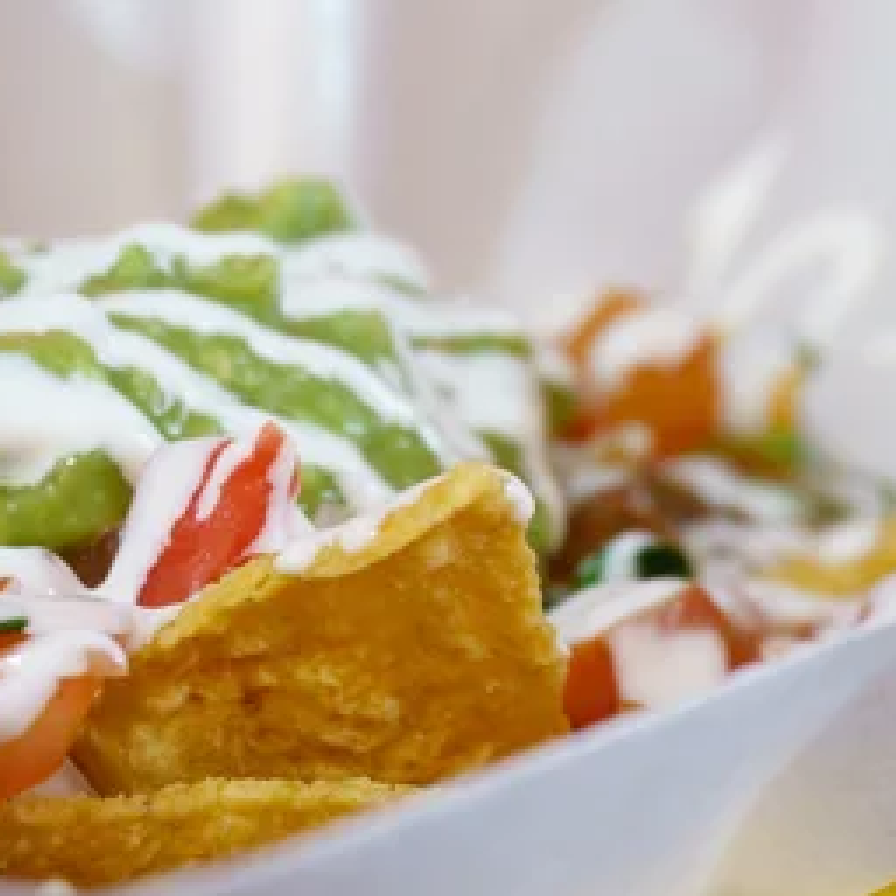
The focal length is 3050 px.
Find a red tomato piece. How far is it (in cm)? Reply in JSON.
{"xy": [663, 617], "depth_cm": 30.0}
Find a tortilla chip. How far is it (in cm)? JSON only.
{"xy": [348, 659], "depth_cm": 26.4}
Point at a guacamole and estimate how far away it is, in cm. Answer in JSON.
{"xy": [75, 393], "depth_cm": 28.3}
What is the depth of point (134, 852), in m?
0.243
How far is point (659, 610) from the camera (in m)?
0.300
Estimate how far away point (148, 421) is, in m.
0.287
